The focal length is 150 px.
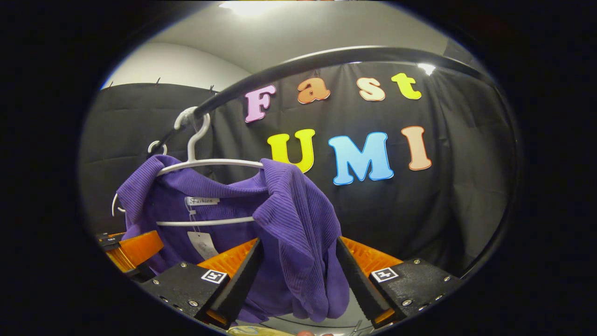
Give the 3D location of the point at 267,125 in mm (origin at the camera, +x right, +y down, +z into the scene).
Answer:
(-234, -371, 1005)

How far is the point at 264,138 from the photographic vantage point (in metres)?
1.009

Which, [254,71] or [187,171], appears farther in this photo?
[254,71]

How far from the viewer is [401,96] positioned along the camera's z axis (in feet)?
2.308

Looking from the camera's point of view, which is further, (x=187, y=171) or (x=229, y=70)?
(x=229, y=70)

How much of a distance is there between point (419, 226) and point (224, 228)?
1.109 m

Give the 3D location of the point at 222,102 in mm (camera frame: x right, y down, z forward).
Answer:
(-87, -87, 135)

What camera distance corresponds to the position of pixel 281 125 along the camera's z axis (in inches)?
38.35

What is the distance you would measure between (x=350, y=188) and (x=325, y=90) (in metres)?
0.750

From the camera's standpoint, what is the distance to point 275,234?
0.397 feet

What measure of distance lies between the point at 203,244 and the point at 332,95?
1050 millimetres

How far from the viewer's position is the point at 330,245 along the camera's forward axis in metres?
0.237

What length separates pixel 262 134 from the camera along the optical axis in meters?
1.014

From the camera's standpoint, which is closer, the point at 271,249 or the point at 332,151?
the point at 271,249

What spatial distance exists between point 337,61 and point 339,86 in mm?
974

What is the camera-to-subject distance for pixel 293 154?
94.7cm

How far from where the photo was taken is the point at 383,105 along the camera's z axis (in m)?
0.754

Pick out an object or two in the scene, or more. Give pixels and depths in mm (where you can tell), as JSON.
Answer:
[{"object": "purple ribbed garment", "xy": [289, 219], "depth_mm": 136}, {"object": "black rail", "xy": [326, 58]}, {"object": "paper tag", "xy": [203, 243], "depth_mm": 180}, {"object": "white hanger", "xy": [210, 163]}]
